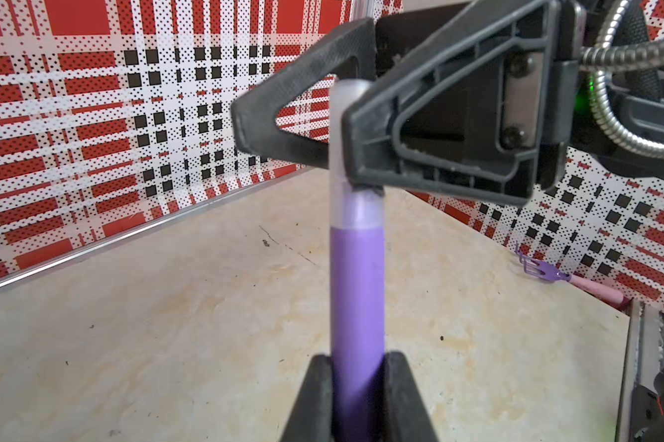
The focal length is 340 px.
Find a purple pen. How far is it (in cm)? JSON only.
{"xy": [355, 204], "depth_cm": 8.1}
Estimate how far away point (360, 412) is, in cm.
7.1
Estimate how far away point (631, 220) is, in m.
0.608
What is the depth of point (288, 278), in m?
0.556
